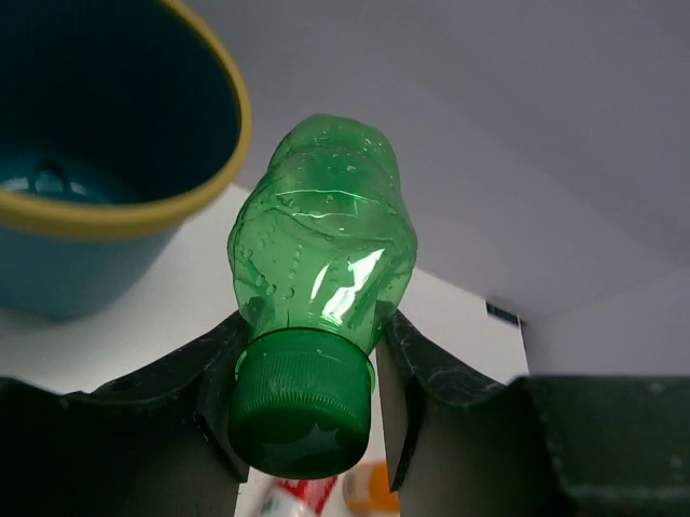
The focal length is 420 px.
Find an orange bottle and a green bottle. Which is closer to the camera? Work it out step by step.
Orange bottle: pixel (368, 495), depth ≈ 50.8 cm
Green bottle: pixel (321, 242), depth ≈ 11.3 cm
Comparison: 11.3 < 50.8
Closer to the camera: green bottle
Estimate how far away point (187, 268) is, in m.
0.567
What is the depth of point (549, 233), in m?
0.713
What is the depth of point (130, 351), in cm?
48.3
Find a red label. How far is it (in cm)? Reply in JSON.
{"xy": [313, 492], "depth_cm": 46.8}
